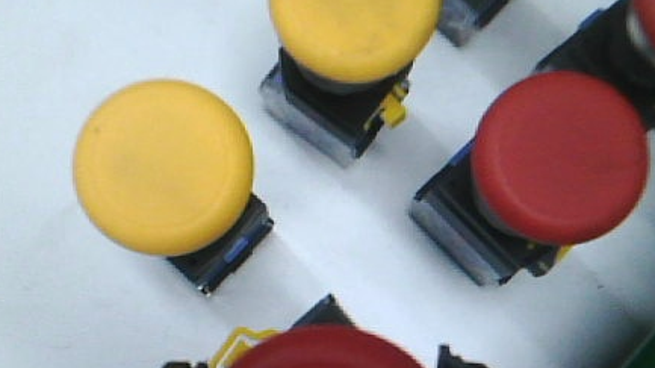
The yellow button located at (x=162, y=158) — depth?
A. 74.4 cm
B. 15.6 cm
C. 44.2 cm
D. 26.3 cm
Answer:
B
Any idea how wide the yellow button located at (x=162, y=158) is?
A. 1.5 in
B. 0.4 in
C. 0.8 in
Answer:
A
